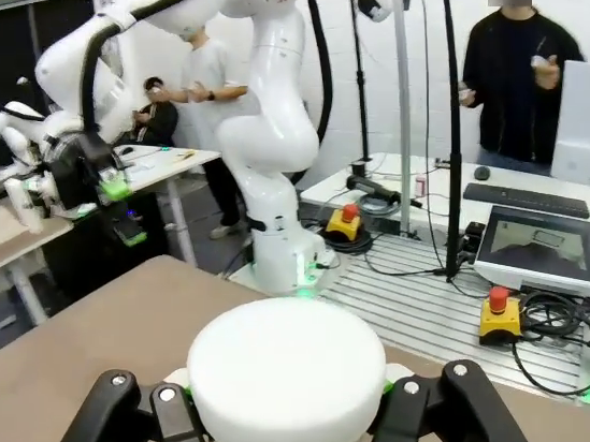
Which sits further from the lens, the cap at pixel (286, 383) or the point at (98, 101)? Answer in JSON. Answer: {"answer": "point at (98, 101)"}
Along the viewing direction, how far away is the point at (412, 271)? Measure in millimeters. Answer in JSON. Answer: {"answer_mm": 912}
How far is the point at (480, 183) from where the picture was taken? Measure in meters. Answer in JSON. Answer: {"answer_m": 1.239}
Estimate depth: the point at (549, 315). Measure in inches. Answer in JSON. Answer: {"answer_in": 26.1}
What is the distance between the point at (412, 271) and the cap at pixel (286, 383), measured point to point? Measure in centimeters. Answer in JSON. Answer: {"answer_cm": 87.1}
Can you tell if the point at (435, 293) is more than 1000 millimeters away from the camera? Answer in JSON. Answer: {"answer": false}
